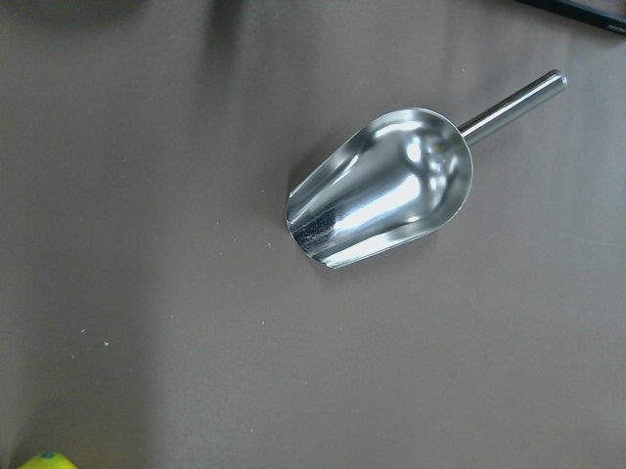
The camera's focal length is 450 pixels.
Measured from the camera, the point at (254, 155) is 36 cm away.
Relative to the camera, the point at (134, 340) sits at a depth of 35 cm.
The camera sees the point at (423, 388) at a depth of 39 cm.
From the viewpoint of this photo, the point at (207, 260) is 36 cm away.
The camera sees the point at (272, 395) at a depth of 37 cm.
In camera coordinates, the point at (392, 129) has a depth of 35 cm.
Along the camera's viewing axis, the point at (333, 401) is 38 cm out.
